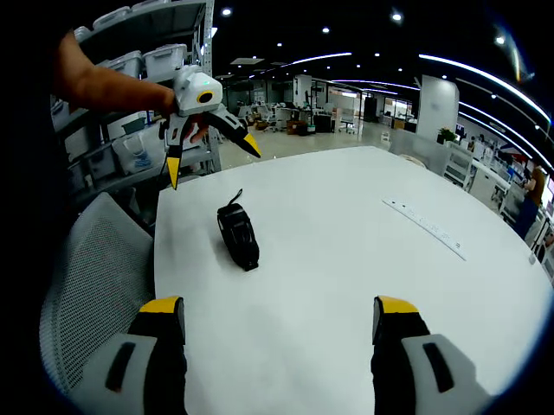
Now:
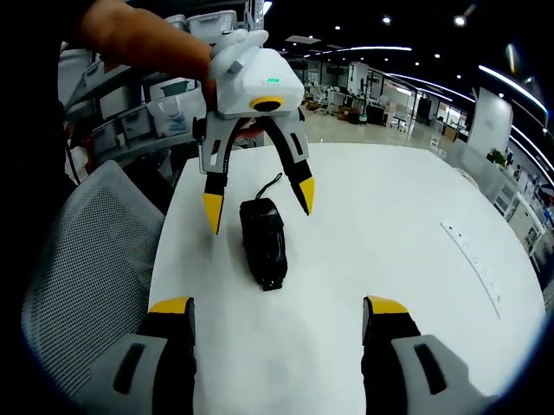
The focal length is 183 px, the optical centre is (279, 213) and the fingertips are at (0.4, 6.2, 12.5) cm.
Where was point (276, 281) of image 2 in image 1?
[253, 261]
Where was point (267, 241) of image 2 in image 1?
[241, 229]
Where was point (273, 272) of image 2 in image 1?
[249, 254]
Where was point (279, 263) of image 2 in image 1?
[251, 244]
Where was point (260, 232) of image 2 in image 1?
[234, 223]
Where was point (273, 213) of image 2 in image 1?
[241, 211]
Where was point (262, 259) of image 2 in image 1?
[240, 244]
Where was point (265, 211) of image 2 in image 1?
[235, 210]
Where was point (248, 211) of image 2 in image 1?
[224, 212]
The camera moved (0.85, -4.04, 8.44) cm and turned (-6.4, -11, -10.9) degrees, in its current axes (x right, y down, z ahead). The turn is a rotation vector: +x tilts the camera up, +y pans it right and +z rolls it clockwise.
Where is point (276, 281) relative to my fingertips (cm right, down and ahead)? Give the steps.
Same point in image 1: (253, 261)
Lens distortion: small
With the camera's turn undone = (253, 261) rotated by (6.4, 11, 10.9) degrees = (282, 237)
Parallax in y = 237 - 281 = -44 px
Pixels from centre = 237 - 213 = 24 px
Depth = (focal length * move down - pixels from centre * move ahead) / parallax = (183 * (-4.04) - 24 * 8.44) / (-44) = (-739.32 - 202.56) / (-44) = -941.88 / (-44) = 21.4 cm
Right of the camera ≈ -0.4 cm
Down from the camera ≈ 8.3 cm
From the fingertips = (right, down, depth) - fingertips = (-0.4, 8.3, 21.4) - (0.4, 6.2, 12.5) = (-0.8, 2.1, 8.9) cm
Between the fingers? no
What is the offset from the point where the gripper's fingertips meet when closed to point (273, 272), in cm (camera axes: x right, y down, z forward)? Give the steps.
Same point in image 1: (249, 254)
Lens distortion: small
With the camera's turn undone = (249, 254) rotated by (6.4, 11, 10.9) degrees = (279, 230)
Parallax in y = 230 - 272 = -42 px
Pixels from centre = 230 - 213 = 17 px
Depth = (focal length * move down - pixels from centre * move ahead) / parallax = (183 * (-4.04) - 17 * 8.44) / (-42) = (-739.32 - 143.48) / (-42) = -882.8 / (-42) = 21.0 cm
Right of the camera ≈ -0.8 cm
Down from the camera ≈ 7.1 cm
From the fingertips = (right, down, depth) - fingertips = (-0.8, 7.1, 21.0) - (0.4, 6.2, 12.5) = (-1.2, 0.9, 8.5) cm
Between the fingers? no
